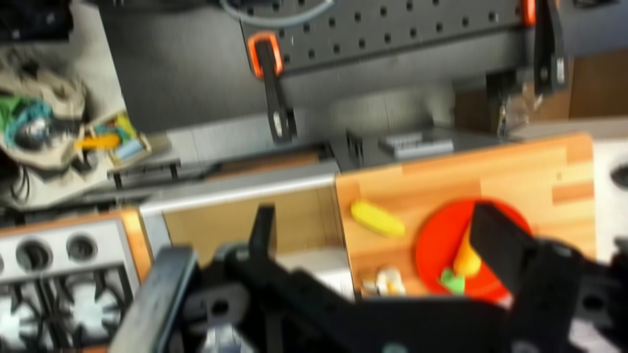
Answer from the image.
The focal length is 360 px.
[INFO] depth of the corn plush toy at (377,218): 22.2 in.
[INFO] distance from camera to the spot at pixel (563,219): 23.1 in.
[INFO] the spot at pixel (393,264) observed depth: 23.6 in.
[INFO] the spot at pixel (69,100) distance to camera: 39.8 in.
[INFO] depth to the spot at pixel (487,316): 3.5 in.
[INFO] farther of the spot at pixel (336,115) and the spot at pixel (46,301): The spot at pixel (336,115).
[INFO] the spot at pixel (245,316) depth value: 4.5 in.
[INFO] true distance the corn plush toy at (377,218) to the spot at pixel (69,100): 37.2 in.
